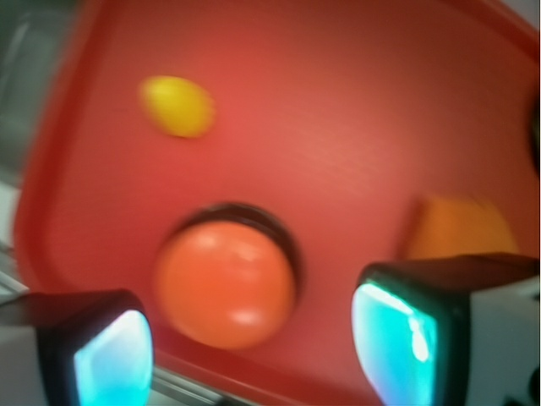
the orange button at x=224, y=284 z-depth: 155 mm
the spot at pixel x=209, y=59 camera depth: 180 mm
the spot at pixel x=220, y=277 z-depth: 154 mm
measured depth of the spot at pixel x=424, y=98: 178 mm
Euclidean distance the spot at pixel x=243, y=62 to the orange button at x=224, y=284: 140 mm
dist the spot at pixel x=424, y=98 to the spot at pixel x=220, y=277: 174 mm
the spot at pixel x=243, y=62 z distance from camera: 179 mm
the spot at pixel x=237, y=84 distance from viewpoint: 180 mm
